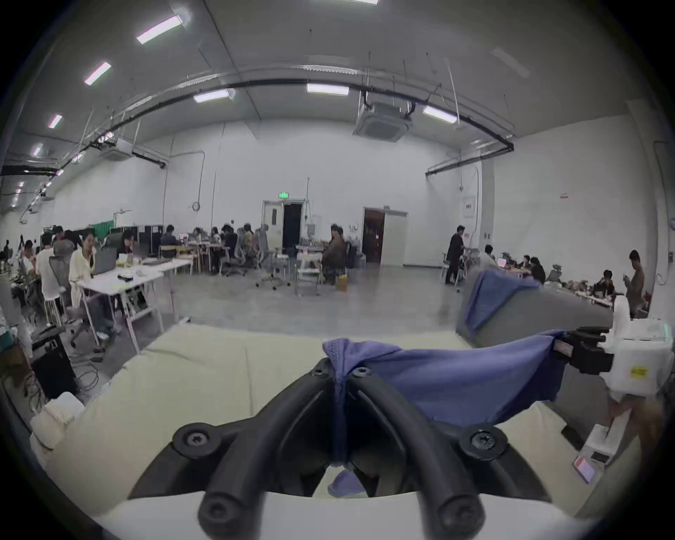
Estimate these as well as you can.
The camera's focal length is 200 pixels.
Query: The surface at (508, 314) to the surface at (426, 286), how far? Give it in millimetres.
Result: 4057 millimetres
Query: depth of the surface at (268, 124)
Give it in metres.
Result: 5.717 metres
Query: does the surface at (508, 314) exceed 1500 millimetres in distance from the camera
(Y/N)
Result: N
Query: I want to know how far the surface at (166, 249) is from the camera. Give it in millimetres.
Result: 3641 millimetres
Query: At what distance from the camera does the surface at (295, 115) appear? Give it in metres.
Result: 5.596 metres
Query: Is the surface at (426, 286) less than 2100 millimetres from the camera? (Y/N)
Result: N
